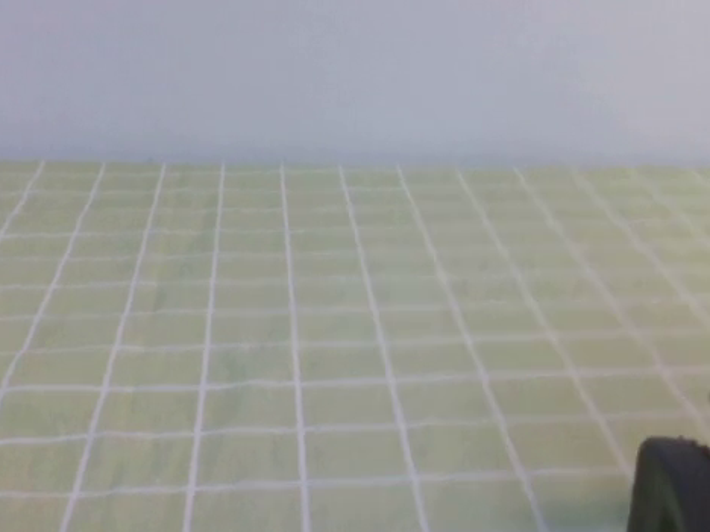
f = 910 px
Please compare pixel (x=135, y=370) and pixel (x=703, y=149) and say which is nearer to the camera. Pixel (x=135, y=370)
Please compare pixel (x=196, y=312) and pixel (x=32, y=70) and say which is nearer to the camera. Pixel (x=196, y=312)
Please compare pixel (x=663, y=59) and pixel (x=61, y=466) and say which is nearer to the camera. Pixel (x=61, y=466)
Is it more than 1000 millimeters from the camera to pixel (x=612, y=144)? Nope
